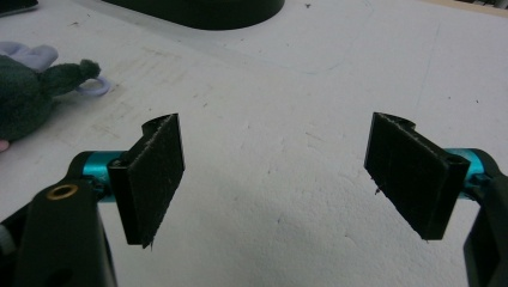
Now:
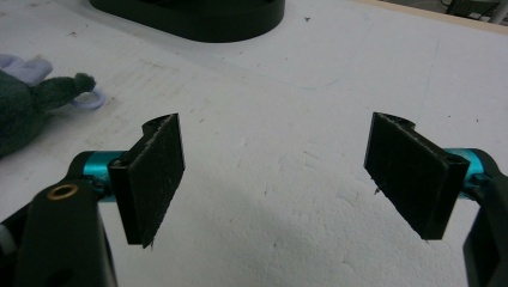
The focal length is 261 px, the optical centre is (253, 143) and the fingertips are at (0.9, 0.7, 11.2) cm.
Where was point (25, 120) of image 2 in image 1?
[34, 105]
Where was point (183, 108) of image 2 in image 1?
[187, 93]
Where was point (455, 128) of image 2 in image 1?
[455, 109]
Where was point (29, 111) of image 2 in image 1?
[37, 97]
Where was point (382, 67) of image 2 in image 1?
[383, 51]
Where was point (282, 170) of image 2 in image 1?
[284, 151]
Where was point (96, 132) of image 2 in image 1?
[102, 118]
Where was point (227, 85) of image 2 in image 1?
[229, 71]
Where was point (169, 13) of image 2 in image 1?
[170, 1]
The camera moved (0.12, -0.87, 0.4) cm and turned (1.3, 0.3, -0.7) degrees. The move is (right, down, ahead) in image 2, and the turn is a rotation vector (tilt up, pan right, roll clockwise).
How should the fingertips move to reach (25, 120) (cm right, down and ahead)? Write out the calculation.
Match in image 1: (34, 105)
Lens distortion: small
With the camera's turn undone = (34, 105) rotated by (-1.3, -0.3, 0.7) degrees = (33, 108)
Shift in y = 108 - 120 = -12 px
Pixels from centre = 108 - 143 = -35 px
Depth = (focal length * move down - pixels from centre * move ahead) / shift = (261 * (-0.87) - (-35) * 0.4) / (-12) = (-227.07 - (-14)) / (-12) = -213.07 / (-12) = 17.8 cm
Right of the camera: about -15.7 cm
Down from the camera: about -1.6 cm
From the fingertips = (right, down, depth) - fingertips = (-15.7, -1.6, 17.8) - (0.9, 0.7, 11.2) = (-16.6, -2.3, 6.6) cm
If I closed now, would that point be between the fingertips? no
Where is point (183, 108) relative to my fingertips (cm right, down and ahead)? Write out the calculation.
Match in image 1: (187, 93)
Lens distortion: small
With the camera's turn undone = (187, 93) rotated by (-1.3, -0.3, 0.7) degrees = (186, 98)
Shift in y = 98 - 108 = -10 px
Pixels from centre = 98 - 143 = -45 px
Depth = (focal length * move down - pixels from centre * move ahead) / shift = (261 * (-0.87) - (-45) * 0.4) / (-10) = (-227.07 - (-18)) / (-10) = -209.07 / (-10) = 20.9 cm
Right of the camera = (x - centre x) * depth / focal length = (183 - 253) * 20.9 / 261 = -5.6 cm
Down from the camera = (y - centre y) * depth / focal length = (108 - 143) * 20.9 / 261 = -2.8 cm
From the fingertips = (right, down, depth) - fingertips = (-5.6, -2.8, 20.9) - (0.9, 0.7, 11.2) = (-6.5, -3.5, 9.7) cm
If I closed now, would that point be between the fingertips? no
